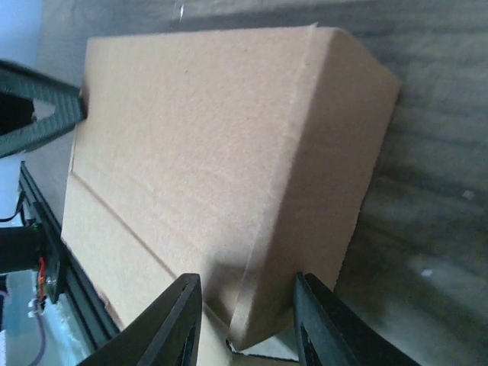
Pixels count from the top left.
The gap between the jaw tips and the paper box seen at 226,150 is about 2 in.
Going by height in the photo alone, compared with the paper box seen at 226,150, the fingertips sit lower.
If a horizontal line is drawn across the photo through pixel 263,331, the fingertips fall above it.
